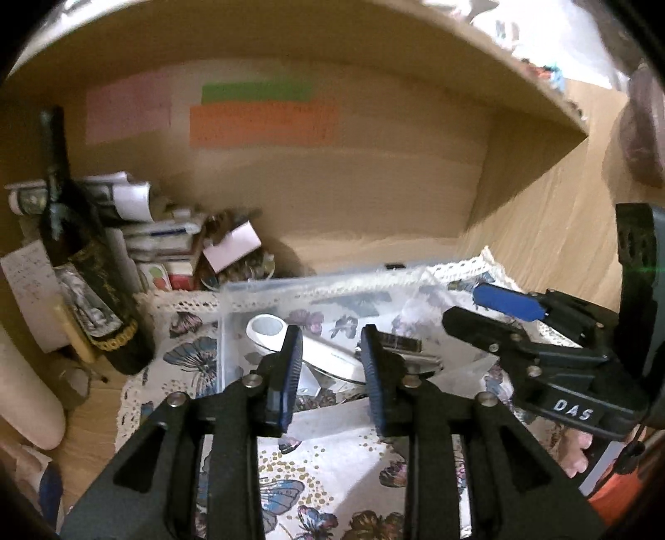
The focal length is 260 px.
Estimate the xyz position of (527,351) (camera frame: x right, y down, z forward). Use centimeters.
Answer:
(9.5, 4.1, 9.3)

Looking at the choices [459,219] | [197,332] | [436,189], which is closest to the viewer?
[197,332]

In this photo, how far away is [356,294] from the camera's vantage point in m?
0.38

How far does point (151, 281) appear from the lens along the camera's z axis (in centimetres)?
24.7

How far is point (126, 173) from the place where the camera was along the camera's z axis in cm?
16.9

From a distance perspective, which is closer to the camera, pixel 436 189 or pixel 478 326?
pixel 478 326

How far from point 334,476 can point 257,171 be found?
0.38 metres

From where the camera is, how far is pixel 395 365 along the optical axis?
0.289ft

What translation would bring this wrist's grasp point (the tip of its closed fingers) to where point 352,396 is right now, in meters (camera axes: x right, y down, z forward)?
(0.021, 0.099, 0.112)

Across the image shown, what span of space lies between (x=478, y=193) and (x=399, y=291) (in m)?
0.28

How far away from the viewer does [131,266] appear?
0.21 metres

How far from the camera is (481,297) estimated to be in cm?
17.3

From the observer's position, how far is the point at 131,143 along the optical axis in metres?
0.24

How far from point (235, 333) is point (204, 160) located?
236mm

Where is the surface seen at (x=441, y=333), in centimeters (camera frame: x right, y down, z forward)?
(15.5, 9.2, 33.2)

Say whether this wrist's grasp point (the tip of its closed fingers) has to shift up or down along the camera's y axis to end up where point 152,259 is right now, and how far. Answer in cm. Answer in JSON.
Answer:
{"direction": "up", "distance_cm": 4.4}

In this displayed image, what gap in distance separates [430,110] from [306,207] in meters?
0.27

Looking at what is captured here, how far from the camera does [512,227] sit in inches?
15.24

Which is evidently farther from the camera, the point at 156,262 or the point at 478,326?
the point at 156,262

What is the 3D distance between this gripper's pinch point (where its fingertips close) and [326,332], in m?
0.19

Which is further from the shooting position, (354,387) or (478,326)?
(354,387)

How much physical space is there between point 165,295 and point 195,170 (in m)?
0.17

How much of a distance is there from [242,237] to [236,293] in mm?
74

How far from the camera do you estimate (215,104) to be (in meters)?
0.26

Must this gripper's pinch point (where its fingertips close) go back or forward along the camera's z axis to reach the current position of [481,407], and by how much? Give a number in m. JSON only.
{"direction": "back", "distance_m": 0.071}

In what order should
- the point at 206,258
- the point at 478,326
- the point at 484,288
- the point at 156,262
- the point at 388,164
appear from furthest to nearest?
the point at 388,164, the point at 206,258, the point at 156,262, the point at 484,288, the point at 478,326

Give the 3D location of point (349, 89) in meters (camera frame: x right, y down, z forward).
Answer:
(0.023, -0.254, 0.297)
